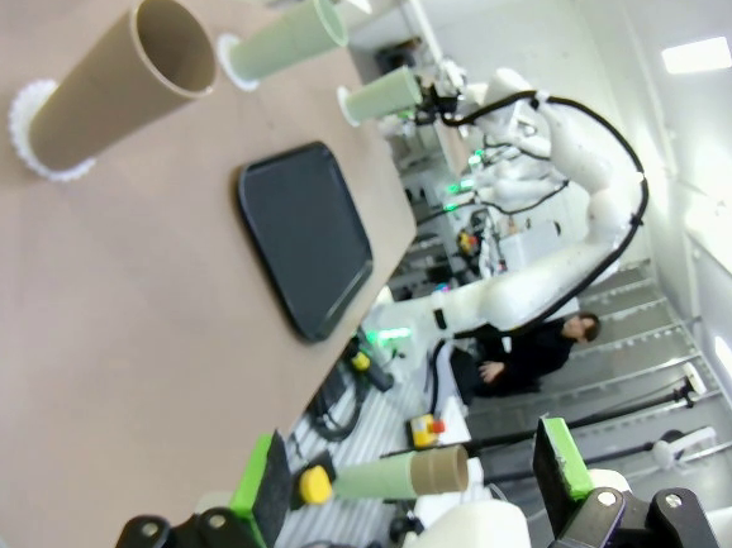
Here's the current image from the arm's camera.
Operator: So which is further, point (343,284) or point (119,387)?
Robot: point (343,284)
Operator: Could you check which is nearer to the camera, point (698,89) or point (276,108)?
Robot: point (276,108)
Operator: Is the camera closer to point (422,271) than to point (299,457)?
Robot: No.
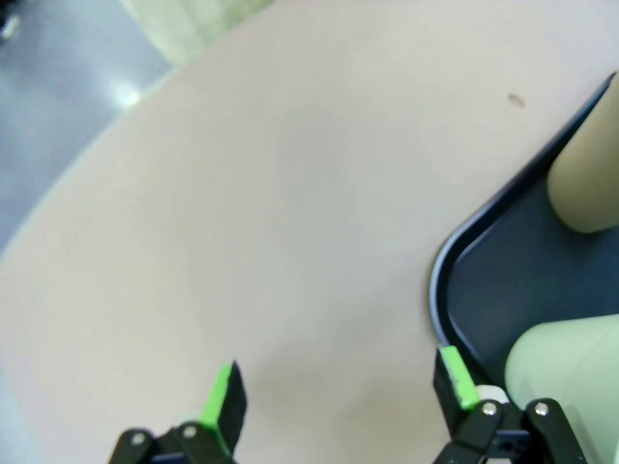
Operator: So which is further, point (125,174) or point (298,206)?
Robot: point (125,174)
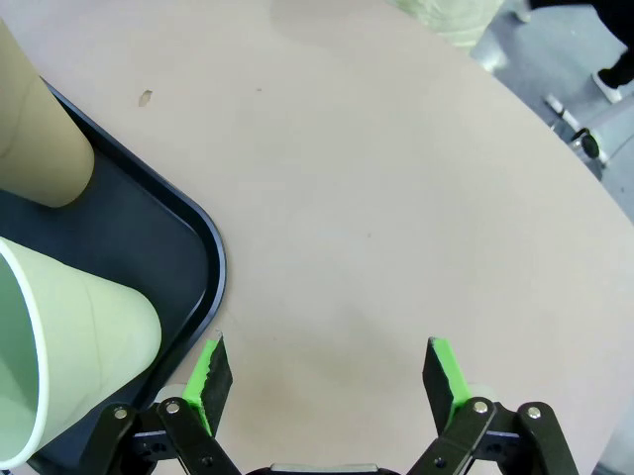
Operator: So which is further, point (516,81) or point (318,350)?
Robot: point (516,81)
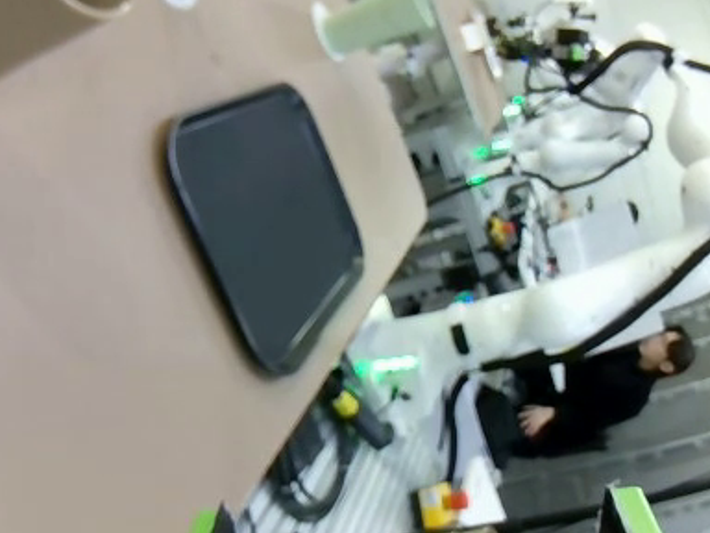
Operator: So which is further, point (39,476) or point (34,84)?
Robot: point (34,84)
